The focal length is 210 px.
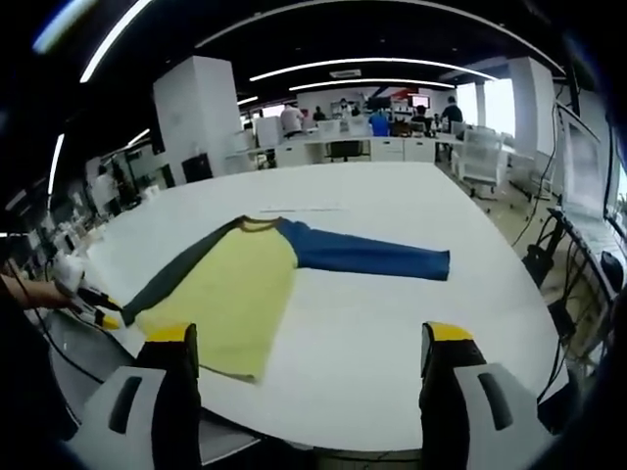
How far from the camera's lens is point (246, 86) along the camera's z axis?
4.779 meters

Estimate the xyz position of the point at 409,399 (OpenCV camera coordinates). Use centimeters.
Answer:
(11.5, 18.9, 16.4)

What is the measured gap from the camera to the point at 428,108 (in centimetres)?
366.7

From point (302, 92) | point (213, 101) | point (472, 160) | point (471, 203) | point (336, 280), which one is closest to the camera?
point (336, 280)

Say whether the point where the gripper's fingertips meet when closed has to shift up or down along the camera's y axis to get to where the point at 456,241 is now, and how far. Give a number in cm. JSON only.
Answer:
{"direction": "up", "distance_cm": 4.3}

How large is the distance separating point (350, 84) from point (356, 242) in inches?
297.78

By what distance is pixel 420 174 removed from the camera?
80.2 centimetres

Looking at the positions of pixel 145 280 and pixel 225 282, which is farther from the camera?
pixel 145 280

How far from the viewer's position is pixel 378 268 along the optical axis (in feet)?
1.200

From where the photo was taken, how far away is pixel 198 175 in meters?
2.556

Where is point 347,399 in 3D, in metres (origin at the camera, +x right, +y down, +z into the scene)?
(0.044, 0.191, 0.183)

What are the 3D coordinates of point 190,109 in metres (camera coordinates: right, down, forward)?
(-1.735, -1.855, 2.245)

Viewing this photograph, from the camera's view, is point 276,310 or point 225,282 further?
point 225,282

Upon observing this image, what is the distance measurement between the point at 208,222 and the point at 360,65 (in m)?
6.248

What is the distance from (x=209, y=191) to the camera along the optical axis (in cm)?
106.3

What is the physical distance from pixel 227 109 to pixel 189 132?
0.760 metres

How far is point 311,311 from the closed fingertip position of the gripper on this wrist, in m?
0.195

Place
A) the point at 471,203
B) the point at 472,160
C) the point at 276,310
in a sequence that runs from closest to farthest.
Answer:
the point at 276,310 < the point at 471,203 < the point at 472,160

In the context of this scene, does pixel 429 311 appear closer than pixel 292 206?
Yes

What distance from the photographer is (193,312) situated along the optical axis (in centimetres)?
32.7

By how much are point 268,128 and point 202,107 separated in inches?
43.85

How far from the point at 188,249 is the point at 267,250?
0.811 ft

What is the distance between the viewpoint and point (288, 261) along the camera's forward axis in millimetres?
420

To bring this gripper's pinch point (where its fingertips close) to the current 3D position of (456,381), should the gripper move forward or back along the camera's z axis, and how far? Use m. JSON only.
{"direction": "back", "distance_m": 0.077}

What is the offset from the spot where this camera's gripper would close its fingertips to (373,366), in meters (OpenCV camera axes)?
(0.069, 0.109, 0.087)

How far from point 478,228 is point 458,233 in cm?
7.9

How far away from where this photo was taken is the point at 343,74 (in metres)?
4.741
